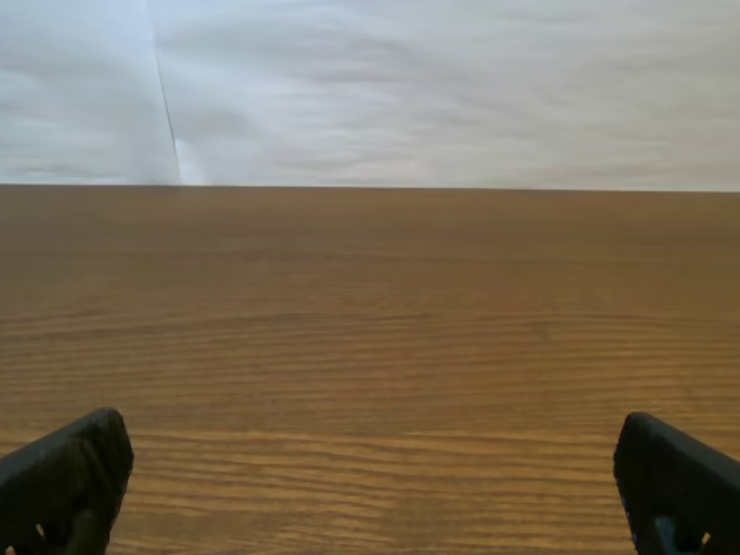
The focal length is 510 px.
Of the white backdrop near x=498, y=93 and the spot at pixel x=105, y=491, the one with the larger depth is the white backdrop near x=498, y=93.
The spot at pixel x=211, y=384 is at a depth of 34.7 centimetres.
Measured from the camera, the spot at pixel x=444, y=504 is 27.2 centimetres away.
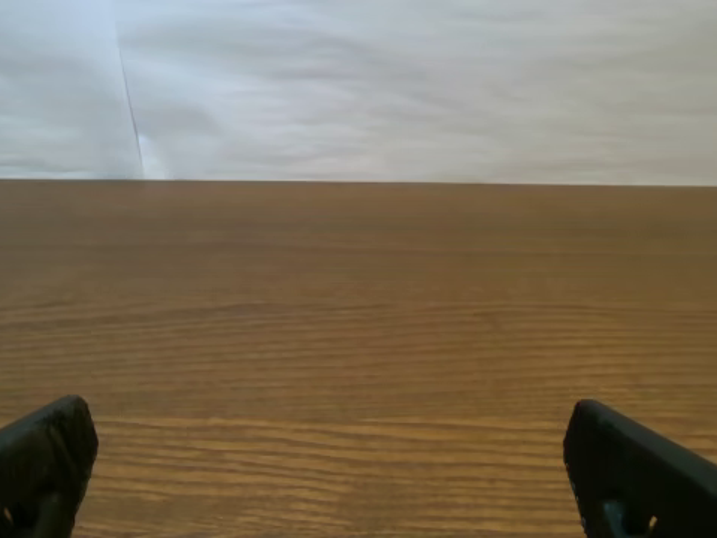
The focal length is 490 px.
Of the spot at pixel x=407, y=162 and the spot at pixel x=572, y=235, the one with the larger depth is the spot at pixel x=407, y=162.
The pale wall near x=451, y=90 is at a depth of 58.2 centimetres.
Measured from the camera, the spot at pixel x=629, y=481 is 7.9 centimetres away.
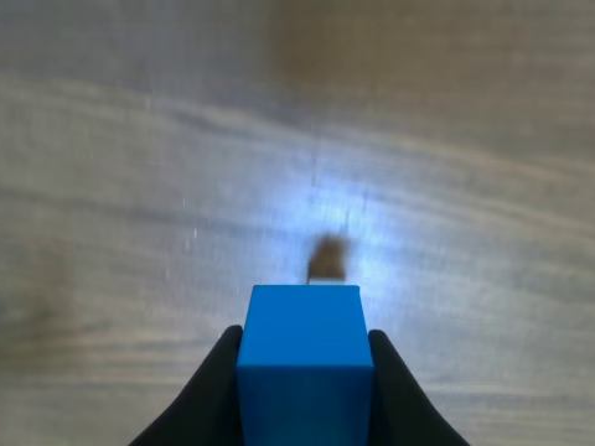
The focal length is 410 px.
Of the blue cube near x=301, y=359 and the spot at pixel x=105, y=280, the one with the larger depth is the spot at pixel x=105, y=280.
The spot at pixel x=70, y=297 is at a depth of 30.3 centimetres.
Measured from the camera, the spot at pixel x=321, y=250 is 27.6 centimetres away.
